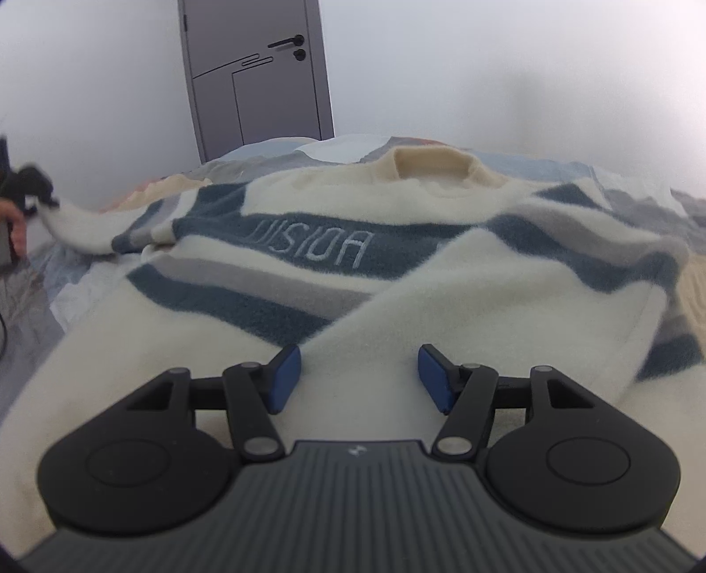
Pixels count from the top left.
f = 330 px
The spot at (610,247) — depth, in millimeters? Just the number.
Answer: 177
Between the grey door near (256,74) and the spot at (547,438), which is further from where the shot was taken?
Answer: grey door near (256,74)
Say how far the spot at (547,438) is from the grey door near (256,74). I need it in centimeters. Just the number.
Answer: 160.9
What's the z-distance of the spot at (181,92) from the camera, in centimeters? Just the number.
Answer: 145.0
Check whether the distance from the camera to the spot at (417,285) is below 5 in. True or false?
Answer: false
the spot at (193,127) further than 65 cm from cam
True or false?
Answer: true
